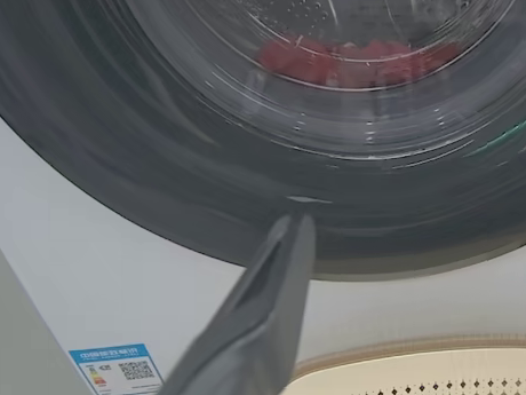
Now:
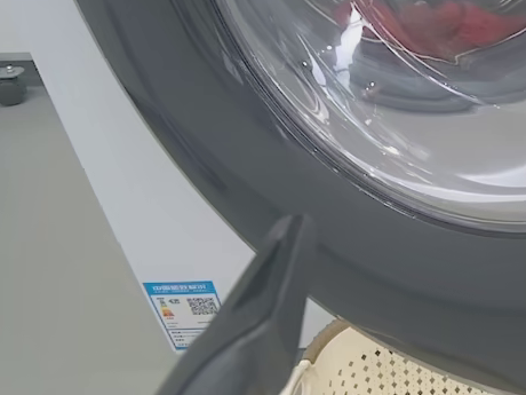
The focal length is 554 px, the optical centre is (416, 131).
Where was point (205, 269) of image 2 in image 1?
[135, 332]
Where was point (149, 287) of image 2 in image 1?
[75, 355]
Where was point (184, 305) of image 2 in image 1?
[116, 370]
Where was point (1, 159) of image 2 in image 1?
out of view
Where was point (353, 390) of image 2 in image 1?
out of view
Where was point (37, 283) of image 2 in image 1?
out of view
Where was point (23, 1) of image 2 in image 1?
out of view
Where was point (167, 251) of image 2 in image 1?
[94, 315]
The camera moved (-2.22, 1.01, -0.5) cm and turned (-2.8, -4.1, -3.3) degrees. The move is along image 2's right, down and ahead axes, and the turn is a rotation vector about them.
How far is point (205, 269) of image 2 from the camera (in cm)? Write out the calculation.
Match in image 1: (135, 332)
Lens distortion: small
Corrected for the turn = (135, 332) rotated by (2.8, 4.1, 3.3) degrees = (177, 281)
Shift in x = 177 - 205 = -28 px
Pixels from centre = 177 - 416 = -239 px
Depth = (focal length * move right - pixels from centre * move ahead) / shift = (554 * (-2.22) - (-239) * (-0.5)) / (-28) = (-1229.88 - 119.5) / (-28) = -1349.38 / (-28) = 48.2 cm
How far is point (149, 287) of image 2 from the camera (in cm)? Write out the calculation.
Match in image 1: (75, 355)
Lens distortion: too large to triangulate
Depth by eye: about 48.9 cm
